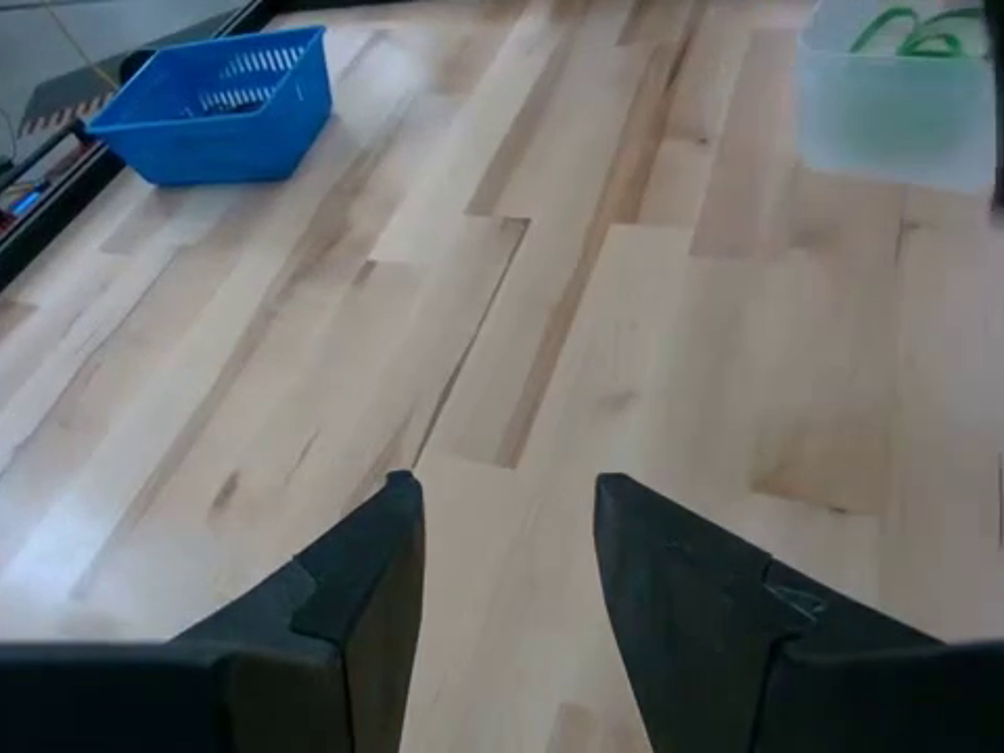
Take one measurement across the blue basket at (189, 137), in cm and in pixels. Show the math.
Physical size ≈ 16.7 cm
Edge pixels: (90, 126), (329, 99)
Apparent size = sqrt((329 - 90)^2 + (126 - 99)^2) = 241 px
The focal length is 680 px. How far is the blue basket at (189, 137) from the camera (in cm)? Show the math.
Depth = focal length * physical size / apparent size = 680 * 16.7 / 241 = 47.1 cm
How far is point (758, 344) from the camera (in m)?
0.289
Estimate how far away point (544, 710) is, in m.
0.222
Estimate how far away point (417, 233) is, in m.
0.395
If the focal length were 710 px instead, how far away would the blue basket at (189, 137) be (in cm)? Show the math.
Depth = focal length * physical size / apparent size = 710 * 16.7 / 241 = 49.2 cm
